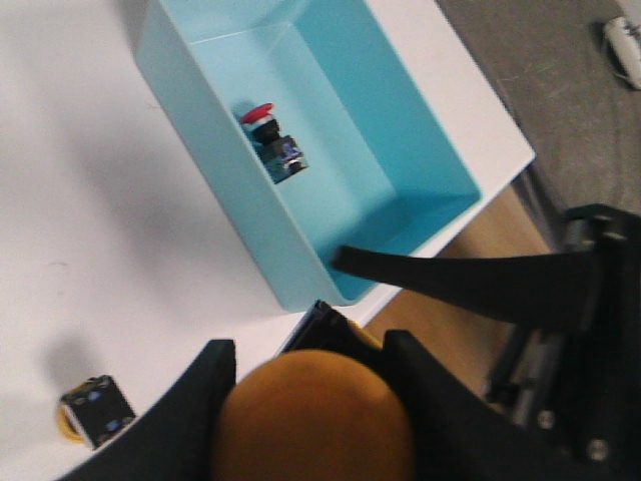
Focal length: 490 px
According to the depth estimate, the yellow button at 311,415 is 83 mm from the camera.
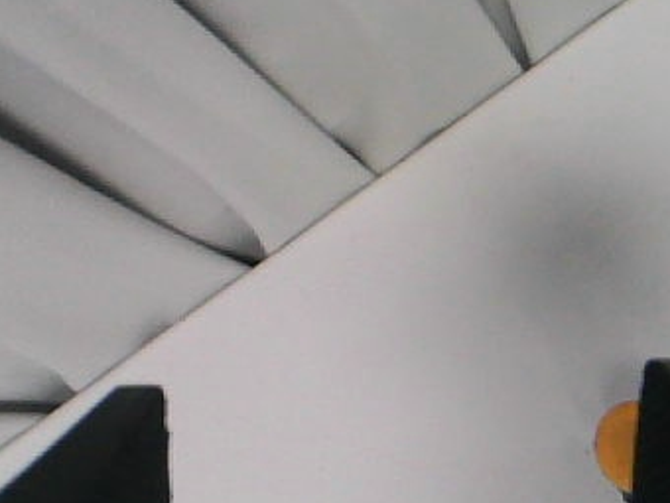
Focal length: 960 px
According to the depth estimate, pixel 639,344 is 514 mm from the camera.
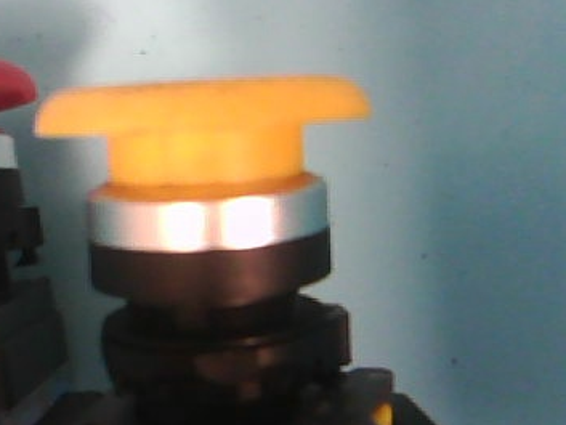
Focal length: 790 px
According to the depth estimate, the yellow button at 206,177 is 90 mm from the camera.
